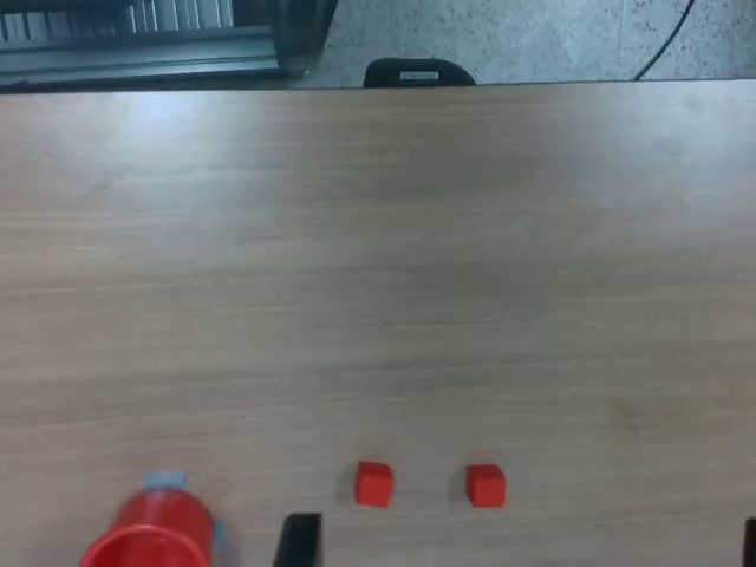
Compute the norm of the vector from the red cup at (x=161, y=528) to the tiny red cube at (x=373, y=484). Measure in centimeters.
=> That's roughly 16.1 cm.
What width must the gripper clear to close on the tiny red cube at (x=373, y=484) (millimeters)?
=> It's about 30 mm across.
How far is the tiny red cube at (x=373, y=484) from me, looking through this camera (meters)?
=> About 0.571 m.
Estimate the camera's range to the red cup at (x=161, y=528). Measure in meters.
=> Somewhere near 0.506 m.
